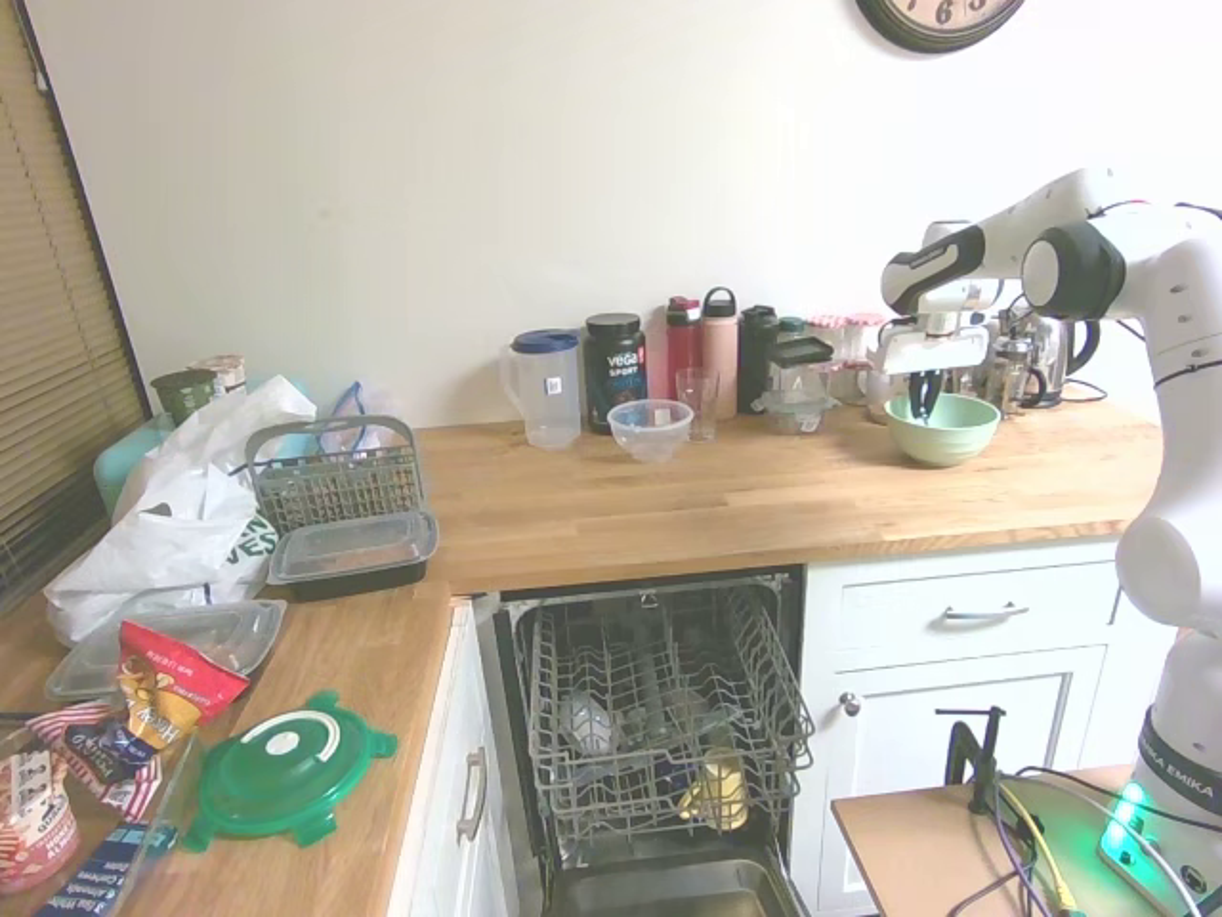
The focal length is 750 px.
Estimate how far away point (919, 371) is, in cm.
133.2
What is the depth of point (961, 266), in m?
1.01
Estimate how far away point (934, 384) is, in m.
1.35
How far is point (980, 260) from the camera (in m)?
0.98
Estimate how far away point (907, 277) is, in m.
1.13
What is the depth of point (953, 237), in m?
1.02
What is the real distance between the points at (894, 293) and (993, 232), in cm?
20.4
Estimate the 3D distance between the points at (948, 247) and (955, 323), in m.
0.27
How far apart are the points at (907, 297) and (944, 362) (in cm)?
24.1
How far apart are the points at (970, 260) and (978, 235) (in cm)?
3.2
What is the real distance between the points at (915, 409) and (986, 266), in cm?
42.9
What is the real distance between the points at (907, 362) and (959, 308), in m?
0.16
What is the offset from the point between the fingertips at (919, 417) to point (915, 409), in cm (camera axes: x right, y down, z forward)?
-1.1, -1.3, -0.9
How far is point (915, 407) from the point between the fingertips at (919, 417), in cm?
2.3
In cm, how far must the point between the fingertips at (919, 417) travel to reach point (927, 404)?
3.3
